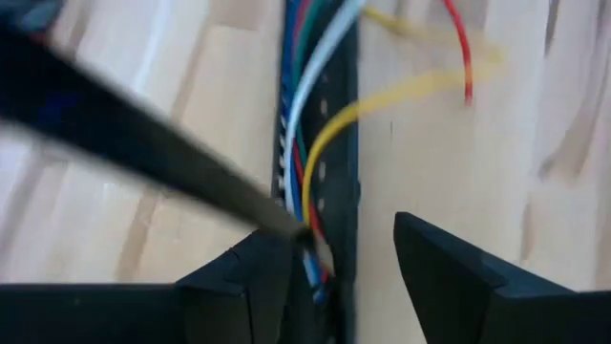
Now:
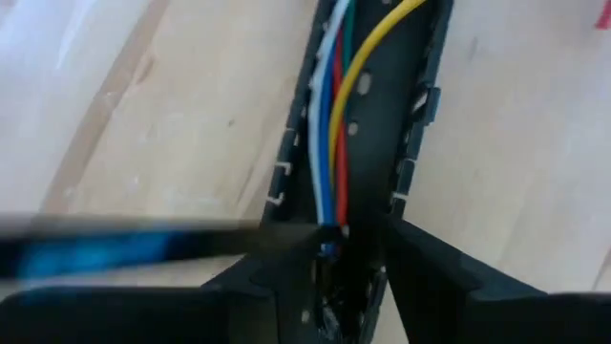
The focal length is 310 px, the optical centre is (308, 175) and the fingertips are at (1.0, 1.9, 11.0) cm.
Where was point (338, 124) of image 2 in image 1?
[308, 203]
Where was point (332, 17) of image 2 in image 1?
[286, 137]
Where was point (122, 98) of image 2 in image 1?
[152, 217]
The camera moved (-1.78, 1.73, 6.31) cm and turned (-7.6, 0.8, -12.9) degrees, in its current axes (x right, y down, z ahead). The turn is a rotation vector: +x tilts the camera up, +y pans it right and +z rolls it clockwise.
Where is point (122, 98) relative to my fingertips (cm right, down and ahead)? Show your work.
In image 1: (152, 217)
Lens distortion: small
With the camera's turn undone = (152, 217) rotated by (7.6, -0.8, 12.9) degrees = (146, 140)
Shift in y = 140 − 98 = 42 px
Pixels from centre = 140 − 175 = -35 px
Depth = (focal length × move down − pixels from centre × move ahead) / shift = (310 × 1.73 − (-35) × 6.31) / 42 = (536.3 − (-220.85)) / 42 = 757.15 / 42 = 18.0 cm
Right of the camera = (x − centre x) × depth / focal length = (122 − 308) × 18.0 / 310 = -10.8 cm
Down from the camera = (y − centre y) × depth / focal length = (98 − 175) × 18.0 / 310 = -4.5 cm
Offset = (right, down, depth) − fingertips = (-10.8, -4.5, 18.0) − (1.0, 1.9, 11.0) = (-11.8, -6.4, 7.0) cm
Would the fingertips close on that exact spot? no
